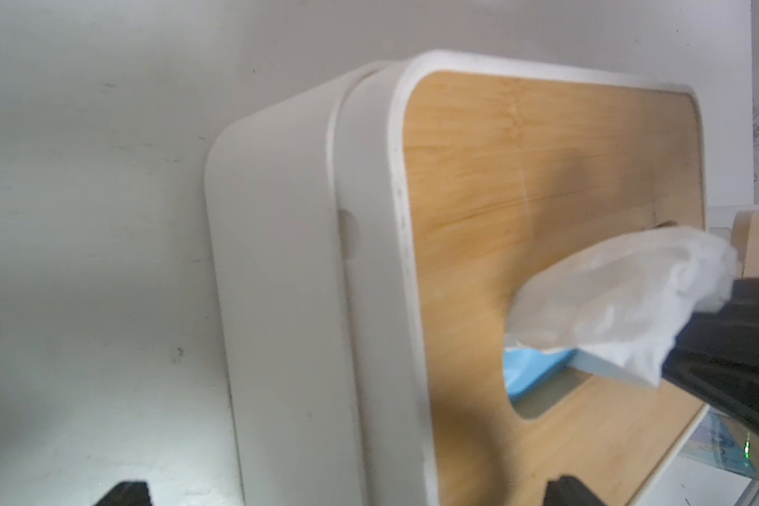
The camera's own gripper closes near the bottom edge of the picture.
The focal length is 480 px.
1. How far is the tissue paper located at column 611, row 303 in front of your fingers, counting only the direction they point?
0.023 metres
2. Estimate the sideways and vertical offset of the tissue paper from the gripper's line of sight.
right 0.056 metres, up 0.029 metres
